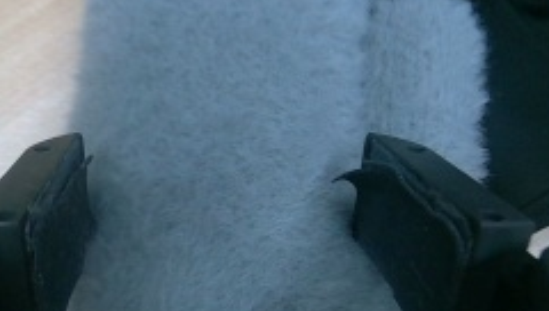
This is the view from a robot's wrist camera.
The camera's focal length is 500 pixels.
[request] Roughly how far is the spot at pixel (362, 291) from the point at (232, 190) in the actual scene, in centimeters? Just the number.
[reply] 3.8
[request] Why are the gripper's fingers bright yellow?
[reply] The gripper's fingers aren't yellow; they are black or very dark.
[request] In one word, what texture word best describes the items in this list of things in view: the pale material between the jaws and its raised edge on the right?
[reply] Fuzzy
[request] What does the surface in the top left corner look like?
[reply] It is a pale, beige surface that looks like light wood.
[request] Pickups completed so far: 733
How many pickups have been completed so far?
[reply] 733 pickups
